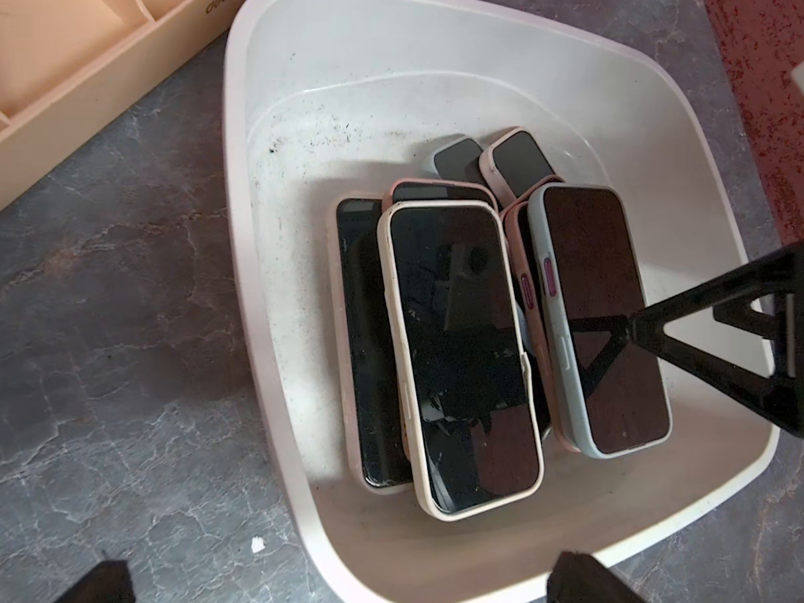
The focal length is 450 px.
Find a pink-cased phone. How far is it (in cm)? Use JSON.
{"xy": [519, 267], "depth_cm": 27.6}
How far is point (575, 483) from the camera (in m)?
0.26
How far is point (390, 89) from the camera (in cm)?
29.2
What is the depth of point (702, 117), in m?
0.50
